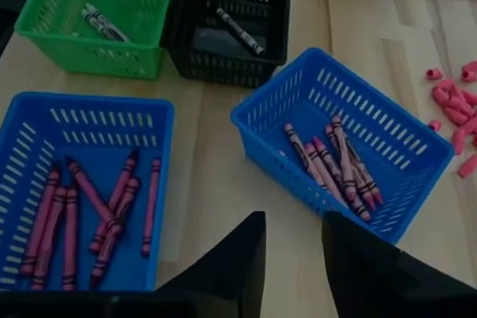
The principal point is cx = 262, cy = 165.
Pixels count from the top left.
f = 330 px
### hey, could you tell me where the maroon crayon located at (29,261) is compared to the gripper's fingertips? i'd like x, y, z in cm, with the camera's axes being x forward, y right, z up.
12.1, -17.7, -4.9

